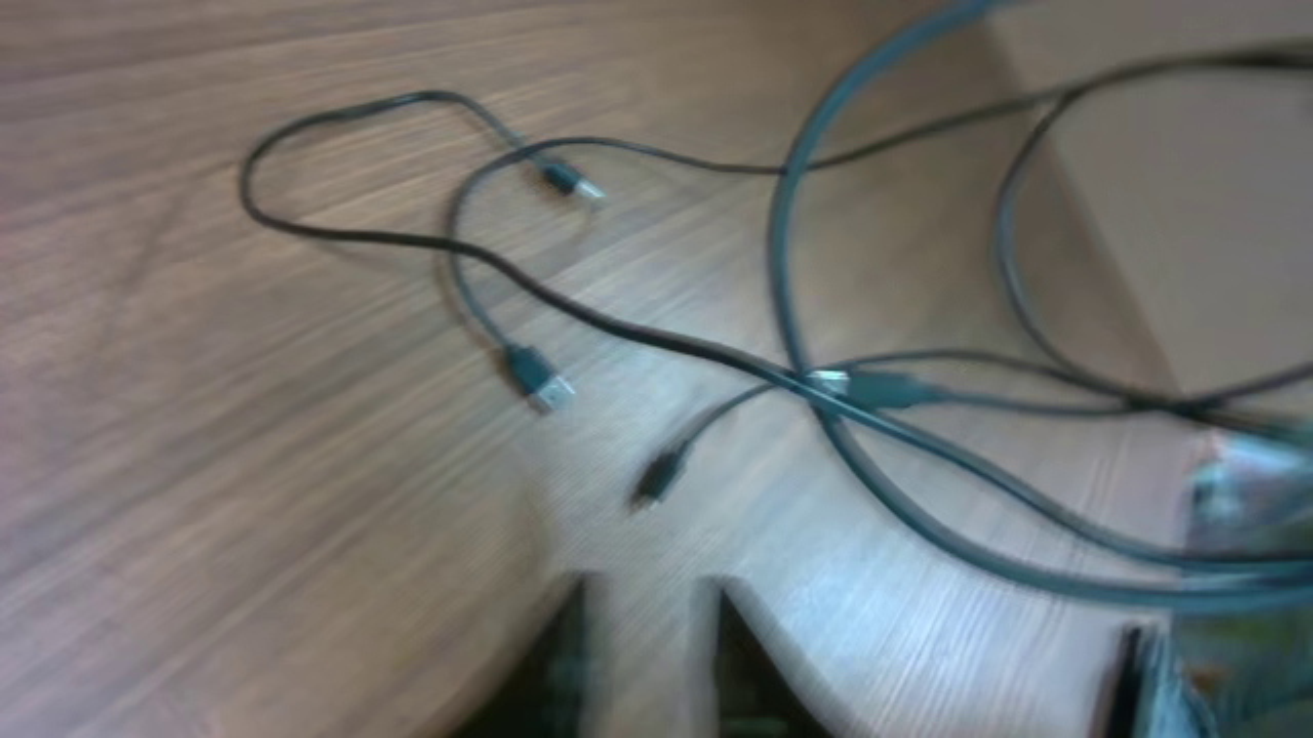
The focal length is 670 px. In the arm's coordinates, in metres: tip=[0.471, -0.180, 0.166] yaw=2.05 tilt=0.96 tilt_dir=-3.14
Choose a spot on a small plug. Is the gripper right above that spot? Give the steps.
Small plug: at (540, 382)
Going straight down, the gripper lands at: (375, 611)
Gap right in the picture: about 0.054 m
Gap up in the picture: about 0.096 m
Picture right, in the arm's axes = (cos(yaw), sin(yaw)) = (cos(2.05), sin(2.05)) = (-0.461, 0.887)
Picture up, in the arm's axes = (-sin(yaw), cos(yaw)) = (-0.887, -0.461)
Move = gap right * picture right + gap up * picture up = 0.054 * (-0.461, 0.887) + 0.096 * (-0.887, -0.461) = (-0.110, 0.004) m
Target = tip + move = (0.471, -0.180) + (-0.110, 0.004) = (0.361, -0.176) m
Length of the move = sqrt((-0.110)^2 + 0.004^2) = 0.110 m
Lined up (within 0.02 m)? 0.110 >= 0.02, so no
